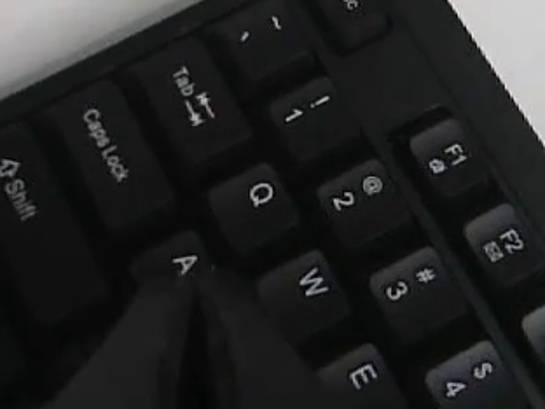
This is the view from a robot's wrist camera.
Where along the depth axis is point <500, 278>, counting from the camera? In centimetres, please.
Around 16.5 cm.
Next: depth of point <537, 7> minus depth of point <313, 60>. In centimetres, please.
Around 3.3 cm.
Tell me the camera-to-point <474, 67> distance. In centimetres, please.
Around 17.6 cm.
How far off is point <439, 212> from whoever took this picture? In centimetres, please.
Around 16.8 cm.
